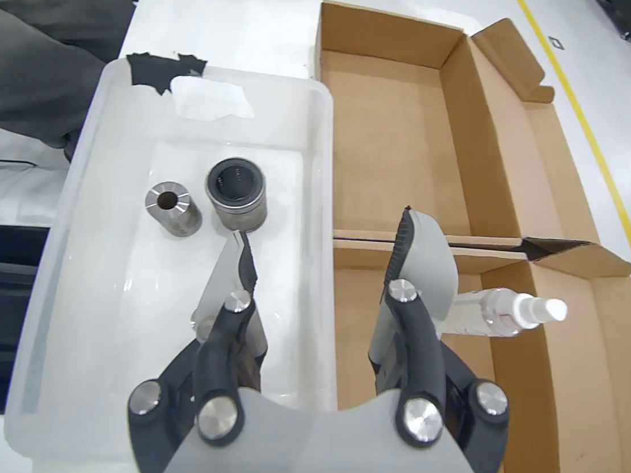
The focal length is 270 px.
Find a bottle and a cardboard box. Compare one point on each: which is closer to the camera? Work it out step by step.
Bottle: pixel (494, 311), depth ≈ 21.4 cm
Cardboard box: pixel (583, 462), depth ≈ 23.9 cm
Compare the depths: 21.4 < 23.9
Closer: bottle
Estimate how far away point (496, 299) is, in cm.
21.8
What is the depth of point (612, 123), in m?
1.664
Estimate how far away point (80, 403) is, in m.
0.210
